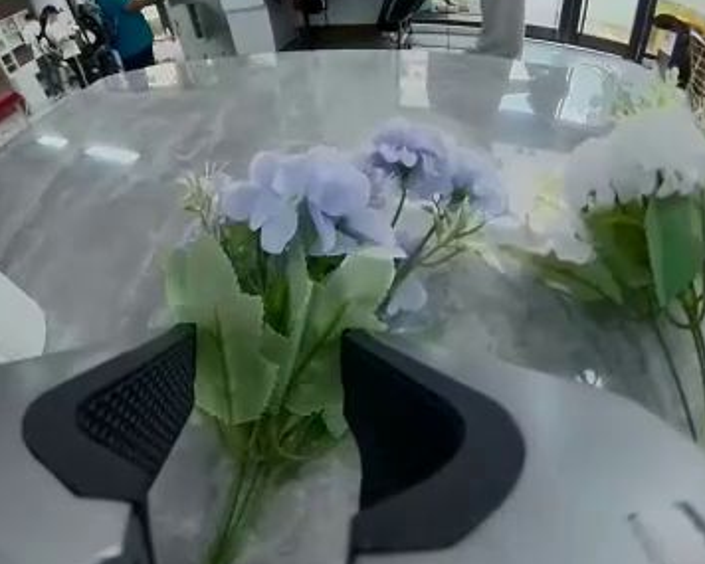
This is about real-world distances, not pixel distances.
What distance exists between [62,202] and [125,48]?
2388 millimetres

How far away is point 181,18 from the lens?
1.977m

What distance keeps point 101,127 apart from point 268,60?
0.963ft

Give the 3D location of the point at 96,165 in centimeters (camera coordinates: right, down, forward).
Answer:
(-29.9, -12.0, 24.9)

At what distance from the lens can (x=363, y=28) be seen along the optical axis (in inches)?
86.97

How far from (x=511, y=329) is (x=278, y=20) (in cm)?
311.9

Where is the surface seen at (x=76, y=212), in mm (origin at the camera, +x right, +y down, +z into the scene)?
(-268, -50, 211)

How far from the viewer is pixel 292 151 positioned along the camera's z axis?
9.63 inches

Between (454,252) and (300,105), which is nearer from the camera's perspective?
(454,252)

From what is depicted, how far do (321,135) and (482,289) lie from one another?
190mm

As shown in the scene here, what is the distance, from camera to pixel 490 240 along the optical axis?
0.192 m

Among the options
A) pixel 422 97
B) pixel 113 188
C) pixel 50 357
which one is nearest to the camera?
pixel 50 357

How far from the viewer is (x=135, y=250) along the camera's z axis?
0.191 m

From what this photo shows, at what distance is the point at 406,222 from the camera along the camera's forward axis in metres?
0.198

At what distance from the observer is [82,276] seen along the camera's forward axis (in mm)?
178

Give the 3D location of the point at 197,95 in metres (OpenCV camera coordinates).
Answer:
(-0.213, -0.255, 0.323)

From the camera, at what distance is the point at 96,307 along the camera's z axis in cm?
16.7

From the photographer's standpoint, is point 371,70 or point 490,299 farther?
point 371,70

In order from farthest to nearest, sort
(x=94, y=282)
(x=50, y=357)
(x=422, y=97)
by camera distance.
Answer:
(x=422, y=97) > (x=94, y=282) > (x=50, y=357)

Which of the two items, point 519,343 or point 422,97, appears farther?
point 422,97

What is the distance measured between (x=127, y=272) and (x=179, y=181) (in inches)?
3.93

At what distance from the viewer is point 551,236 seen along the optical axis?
19.2 cm

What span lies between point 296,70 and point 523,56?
2.715 metres
